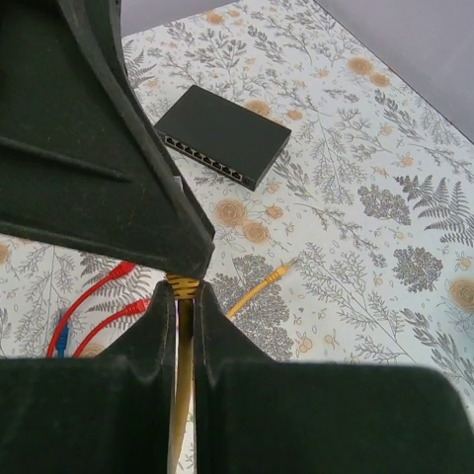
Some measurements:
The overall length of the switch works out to 15.9 centimeters.
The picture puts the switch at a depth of 50.0 centimeters.
